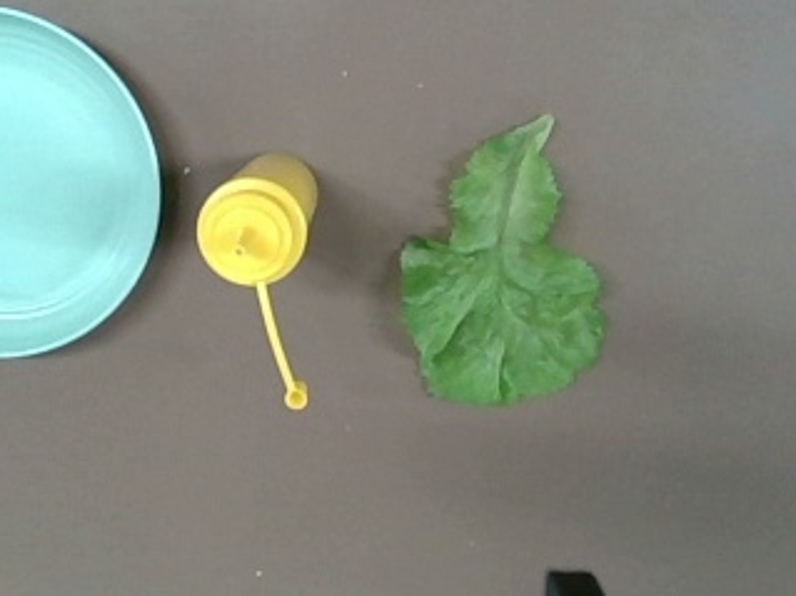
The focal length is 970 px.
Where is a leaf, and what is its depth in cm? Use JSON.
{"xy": [502, 305], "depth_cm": 55.6}
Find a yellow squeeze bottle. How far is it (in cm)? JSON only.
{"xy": [258, 213], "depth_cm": 40.6}
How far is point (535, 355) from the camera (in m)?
0.564
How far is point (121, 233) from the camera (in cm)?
55.2
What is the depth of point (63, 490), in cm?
59.7
